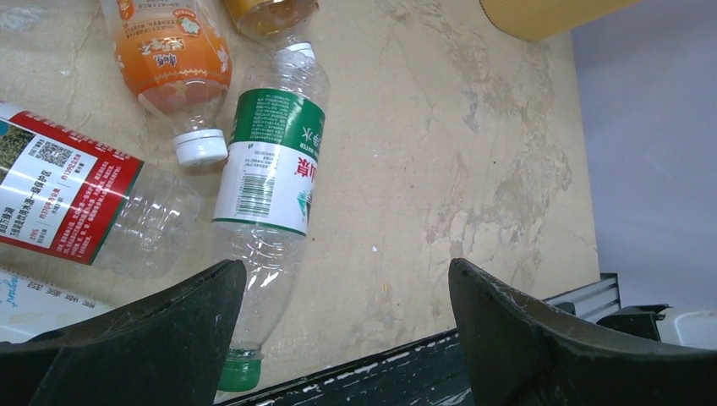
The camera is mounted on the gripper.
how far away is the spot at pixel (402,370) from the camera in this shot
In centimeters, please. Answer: 35.2 centimeters
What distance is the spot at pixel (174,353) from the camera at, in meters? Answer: 0.092 meters
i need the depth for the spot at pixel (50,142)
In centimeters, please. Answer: 16.6 centimeters
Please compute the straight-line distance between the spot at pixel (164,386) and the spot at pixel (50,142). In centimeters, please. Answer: 14.4 centimeters
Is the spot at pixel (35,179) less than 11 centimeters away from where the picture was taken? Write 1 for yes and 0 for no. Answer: 0
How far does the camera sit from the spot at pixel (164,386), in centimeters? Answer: 8.7 centimeters
